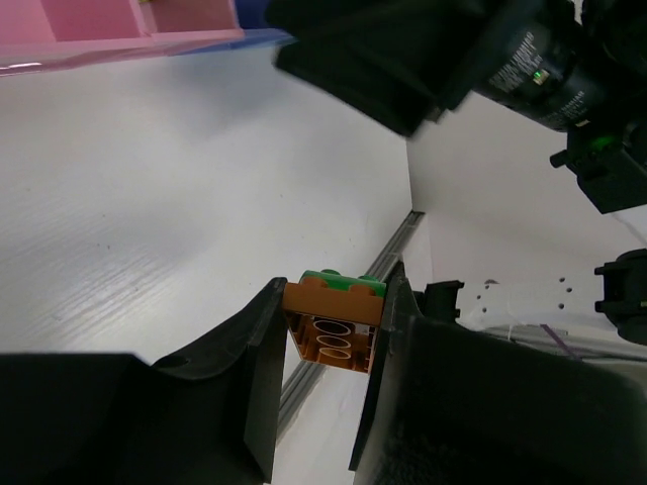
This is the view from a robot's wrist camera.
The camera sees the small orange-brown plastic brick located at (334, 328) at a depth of 0.137 metres.
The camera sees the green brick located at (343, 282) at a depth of 0.144 metres.
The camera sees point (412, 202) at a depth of 0.899 metres.
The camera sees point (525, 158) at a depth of 0.748 metres.
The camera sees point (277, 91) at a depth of 0.407 metres.
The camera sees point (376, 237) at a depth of 0.666 metres.
